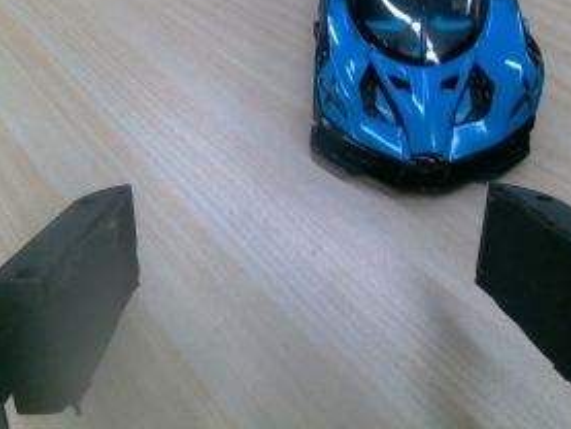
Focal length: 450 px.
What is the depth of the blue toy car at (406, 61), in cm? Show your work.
True size ≈ 6.6 cm
Edge pixels: (316, 61), (541, 61)
Apparent size = 541 − 316 = 225 px
Depth = focal length × true size ÷ apparent size = 450 × 6.6 ÷ 225 = 13.2 cm
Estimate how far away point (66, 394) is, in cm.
6.8
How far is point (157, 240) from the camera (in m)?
0.139
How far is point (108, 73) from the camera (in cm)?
18.0
